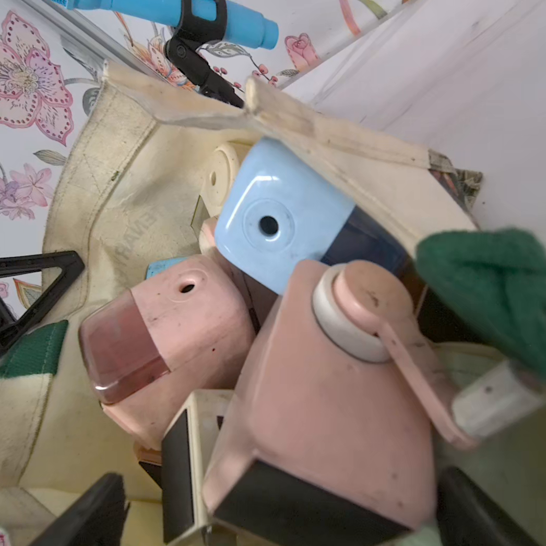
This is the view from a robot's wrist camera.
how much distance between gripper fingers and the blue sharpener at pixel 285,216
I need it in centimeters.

10 centimeters

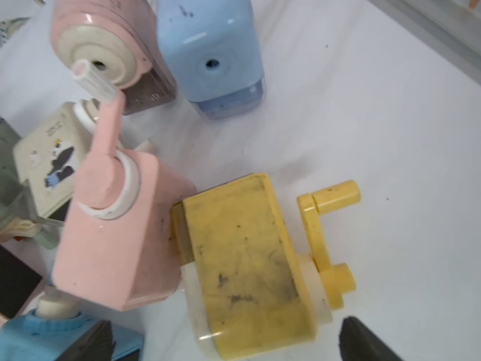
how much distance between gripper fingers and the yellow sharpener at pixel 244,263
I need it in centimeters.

3 centimeters

